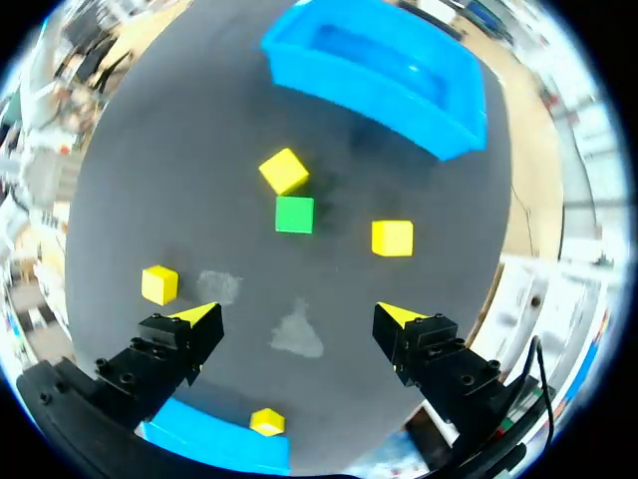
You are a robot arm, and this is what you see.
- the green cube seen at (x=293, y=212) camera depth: 16.7 cm
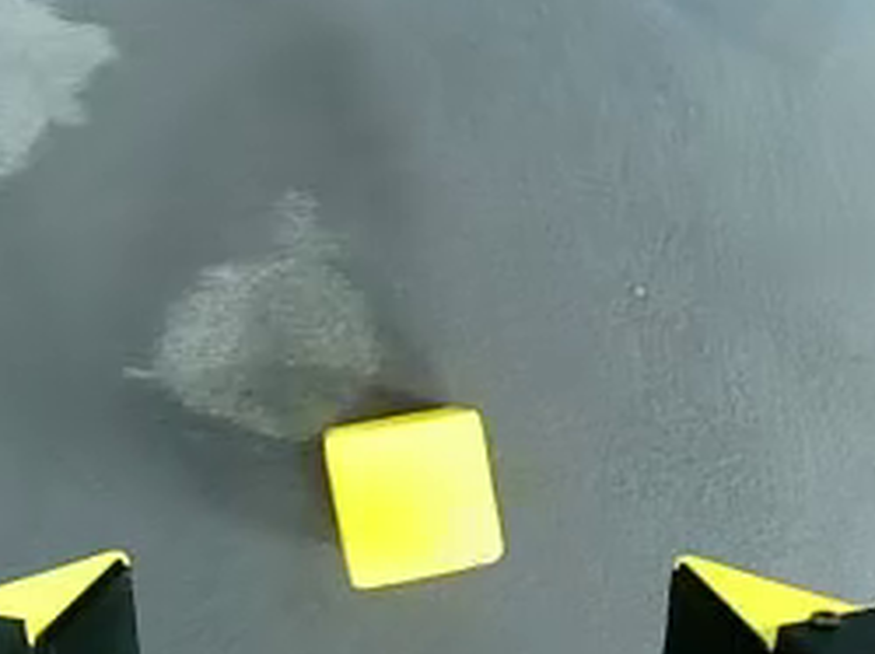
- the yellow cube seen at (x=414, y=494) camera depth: 13.2 cm
